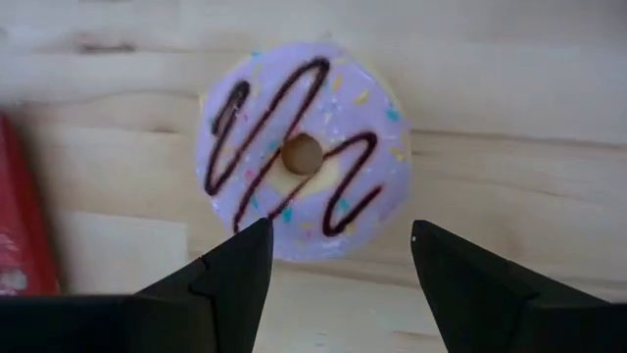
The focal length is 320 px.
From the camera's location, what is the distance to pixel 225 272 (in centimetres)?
6.9

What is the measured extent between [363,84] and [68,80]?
0.142 meters

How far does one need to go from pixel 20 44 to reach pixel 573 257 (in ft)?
0.884

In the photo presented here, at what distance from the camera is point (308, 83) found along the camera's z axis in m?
0.105

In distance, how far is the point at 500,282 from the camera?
6.3 centimetres

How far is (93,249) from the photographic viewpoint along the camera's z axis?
0.169 metres

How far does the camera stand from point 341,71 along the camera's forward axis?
0.105 meters

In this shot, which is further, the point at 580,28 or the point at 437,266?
the point at 580,28

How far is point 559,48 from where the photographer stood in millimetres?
120

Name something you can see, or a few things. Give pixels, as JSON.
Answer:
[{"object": "purple-iced donut", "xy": [305, 146]}]

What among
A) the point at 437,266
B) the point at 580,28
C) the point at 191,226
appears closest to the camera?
the point at 437,266

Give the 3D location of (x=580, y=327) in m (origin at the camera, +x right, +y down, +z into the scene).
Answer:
(0.039, 0.022, 0.046)

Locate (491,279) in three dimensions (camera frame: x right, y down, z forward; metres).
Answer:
(0.036, 0.021, 0.065)

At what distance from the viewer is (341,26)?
129 millimetres

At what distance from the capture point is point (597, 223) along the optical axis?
5.18 inches

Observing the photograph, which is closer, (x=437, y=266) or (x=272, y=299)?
(x=437, y=266)

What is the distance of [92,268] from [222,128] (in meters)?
0.126

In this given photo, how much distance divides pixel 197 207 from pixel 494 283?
0.430 ft
